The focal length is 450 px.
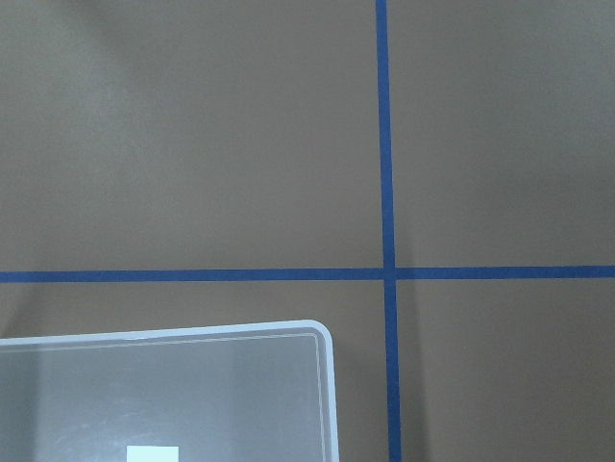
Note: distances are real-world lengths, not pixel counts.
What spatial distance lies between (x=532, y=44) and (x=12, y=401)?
0.56 metres

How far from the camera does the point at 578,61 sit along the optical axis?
39.5 centimetres

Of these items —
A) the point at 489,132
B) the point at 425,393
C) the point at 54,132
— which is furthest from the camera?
the point at 54,132

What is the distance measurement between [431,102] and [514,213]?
121 millimetres

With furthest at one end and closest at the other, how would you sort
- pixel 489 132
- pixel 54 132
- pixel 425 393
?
pixel 54 132 > pixel 489 132 > pixel 425 393

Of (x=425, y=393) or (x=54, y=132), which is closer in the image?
(x=425, y=393)

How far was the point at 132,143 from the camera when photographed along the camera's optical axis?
1.372 feet

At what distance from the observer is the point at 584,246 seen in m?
0.37

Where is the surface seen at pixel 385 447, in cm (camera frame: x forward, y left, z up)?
(36.6, -6.4, -17.4)

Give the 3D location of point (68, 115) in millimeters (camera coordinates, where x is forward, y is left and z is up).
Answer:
(427, 229, 114)

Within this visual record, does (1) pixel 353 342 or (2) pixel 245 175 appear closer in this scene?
(1) pixel 353 342

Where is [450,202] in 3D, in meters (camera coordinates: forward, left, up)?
(0.388, -0.123, 0.027)

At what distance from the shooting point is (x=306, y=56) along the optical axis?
1.365 feet

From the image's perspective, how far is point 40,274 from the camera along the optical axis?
409 mm

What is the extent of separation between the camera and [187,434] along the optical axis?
377 mm

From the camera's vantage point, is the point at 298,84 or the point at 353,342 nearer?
the point at 353,342

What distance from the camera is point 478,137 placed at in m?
0.39

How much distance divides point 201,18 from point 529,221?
35.5 cm

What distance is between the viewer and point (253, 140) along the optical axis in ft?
1.34

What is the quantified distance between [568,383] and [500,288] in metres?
0.09

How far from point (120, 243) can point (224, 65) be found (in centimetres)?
19.1

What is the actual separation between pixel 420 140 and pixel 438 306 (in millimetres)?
146

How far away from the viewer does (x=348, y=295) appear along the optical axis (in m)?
0.39
